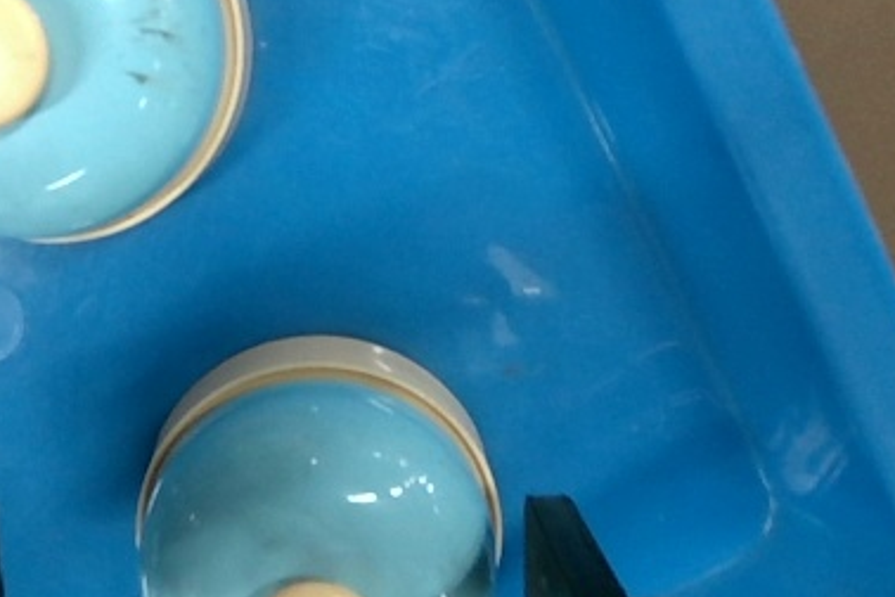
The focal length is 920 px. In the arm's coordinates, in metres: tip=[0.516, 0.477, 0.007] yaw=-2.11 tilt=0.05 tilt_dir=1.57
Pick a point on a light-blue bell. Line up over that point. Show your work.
Light-blue bell: pixel (318, 557)
Going straight down, the gripper lands at: (260, 517)
Gap right in the image ≈ 0.011 m
Gap up in the image ≈ 0.010 m, after correcting for the viewing angle (in raw pixels, the point is below the landing spot)
Image right, in the arm's axes = (cos(yaw), sin(yaw)) = (cos(-2.11), sin(-2.11)) = (-0.513, -0.858)
Image up, in the arm's axes = (-sin(yaw), cos(yaw)) = (0.858, -0.513)
Move = gap right × image right + gap up × image up = 0.011 × (-0.513, -0.858) + 0.010 × (0.858, -0.513) = (0.003, -0.015) m
New position = tip + move = (0.516, 0.477) + (0.003, -0.015) = (0.519, 0.462) m
Distance to move = √(0.003² + (-0.015)²) = 0.015 m
Lined up before the move (within 0.02 m)? 0.015 < 0.02, so yes
